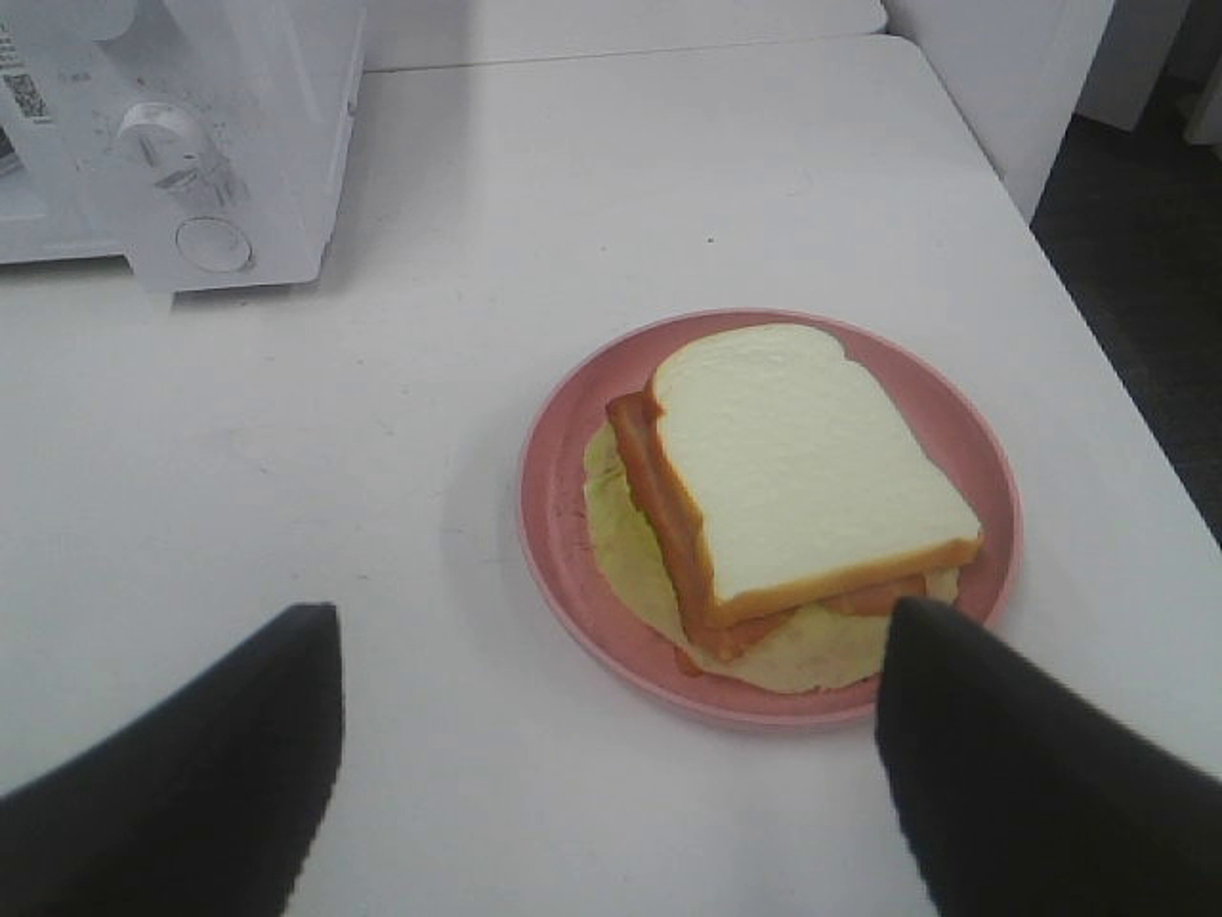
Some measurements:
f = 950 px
The round button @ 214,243, as compared with the sandwich, is found further to the left in the image.
The side of the image the round button must move toward to reach the pink plate @ 957,438 is the right.
For the round button versus the sandwich in the camera frame, the vertical direction is up.
